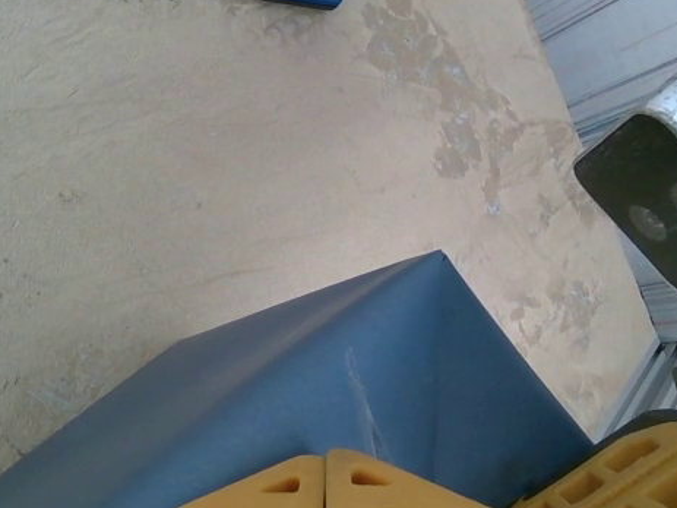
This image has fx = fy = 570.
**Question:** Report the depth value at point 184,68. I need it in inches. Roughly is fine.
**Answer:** 11 in

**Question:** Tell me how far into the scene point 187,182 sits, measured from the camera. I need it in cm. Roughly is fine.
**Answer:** 26 cm

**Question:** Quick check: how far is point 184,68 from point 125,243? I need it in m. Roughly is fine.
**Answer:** 0.09 m

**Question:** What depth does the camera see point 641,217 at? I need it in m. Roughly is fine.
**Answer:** 0.13 m

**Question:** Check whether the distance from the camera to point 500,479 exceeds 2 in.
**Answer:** Yes

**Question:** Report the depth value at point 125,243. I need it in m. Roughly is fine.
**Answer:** 0.24 m

